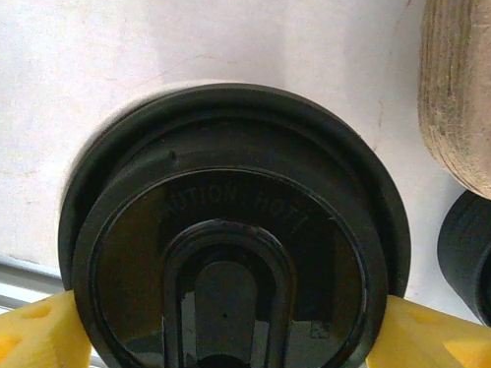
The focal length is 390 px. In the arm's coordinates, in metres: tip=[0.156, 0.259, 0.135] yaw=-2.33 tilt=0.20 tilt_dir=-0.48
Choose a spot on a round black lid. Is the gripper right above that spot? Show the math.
Round black lid: at (227, 237)
Spot straight below the gripper: (230, 316)
Error right in the picture: about 0.000 m
Error up in the picture: about 0.025 m
Picture right, in the arm's axes = (cos(yaw), sin(yaw)) = (cos(-2.33), sin(-2.33)) = (-0.688, -0.725)
Picture up, in the arm's axes = (-sin(yaw), cos(yaw)) = (0.725, -0.688)
Move = error right * picture right + error up * picture up = 0.000 * (-0.688, -0.725) + 0.025 * (0.725, -0.688) = (0.018, -0.017) m
Goal = tip + move = (0.156, 0.259) + (0.018, -0.017) = (0.174, 0.242) m
Length of the move = sqrt(0.018^2 + (-0.017)^2) = 0.025 m
Lined up (within 0.02 m)? 0.025 >= 0.02, so no
